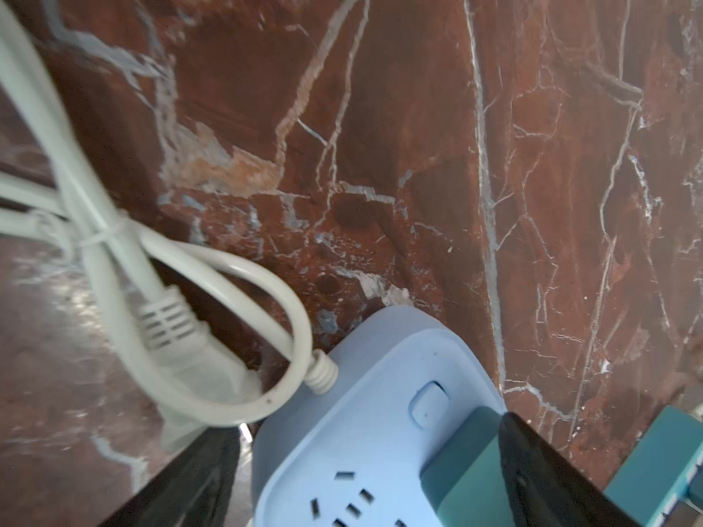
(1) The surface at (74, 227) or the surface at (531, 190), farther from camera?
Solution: surface at (531, 190)
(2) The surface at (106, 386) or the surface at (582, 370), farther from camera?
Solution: surface at (582, 370)
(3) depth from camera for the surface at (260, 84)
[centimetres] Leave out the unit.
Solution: 10.0
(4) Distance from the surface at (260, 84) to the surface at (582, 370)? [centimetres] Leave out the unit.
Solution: 24.9
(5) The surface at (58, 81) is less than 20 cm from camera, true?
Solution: yes
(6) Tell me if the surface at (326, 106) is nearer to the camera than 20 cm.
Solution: yes
